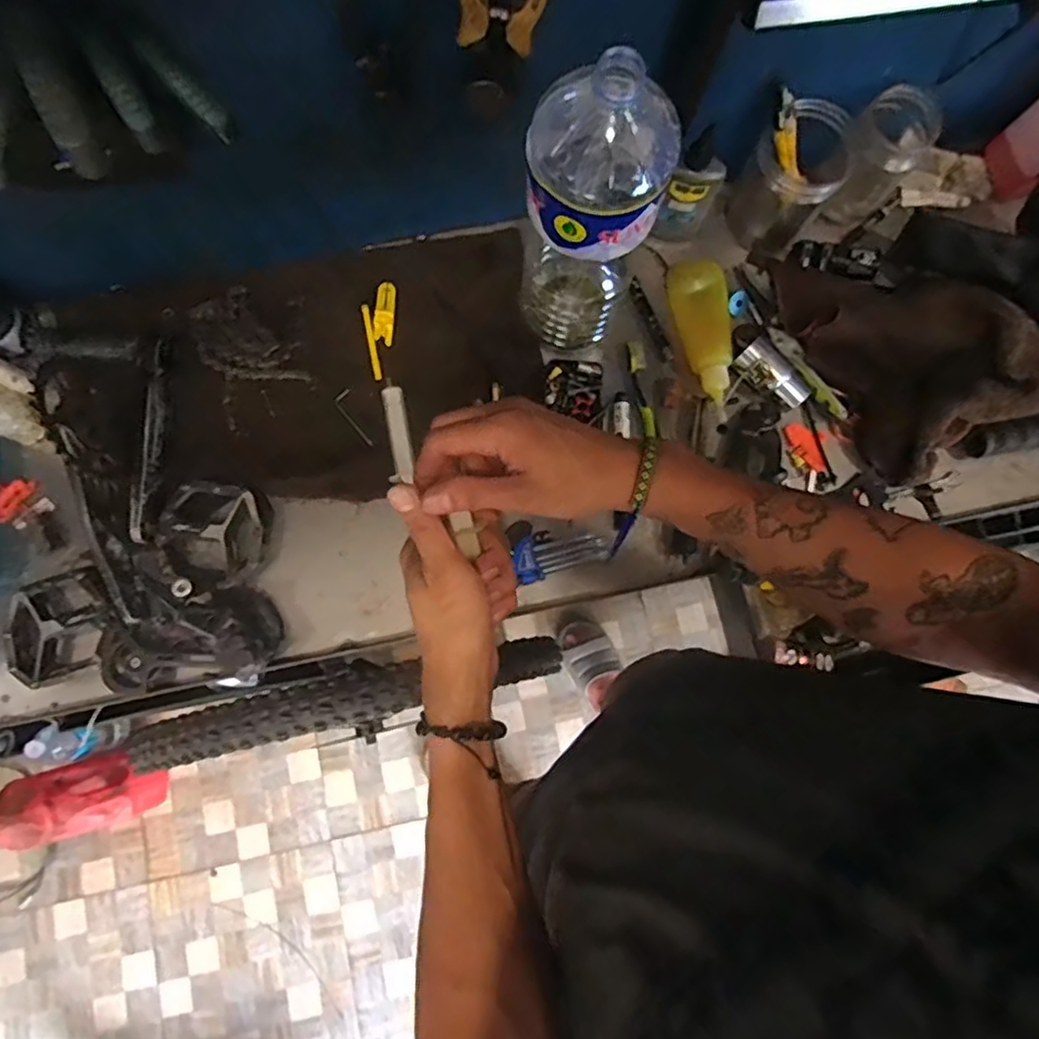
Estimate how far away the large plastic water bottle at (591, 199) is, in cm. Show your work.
Endpoints: (640, 55), (531, 329)
Actual size ≈ 24.5 cm
Size in the image = √((640 - 531)² + (329 - 55)²) = 295 px
Focal length ≈ 630 px
Depth = focal length · actual size / size in the image = 630 · 24.5 / 295 = 52.3 cm
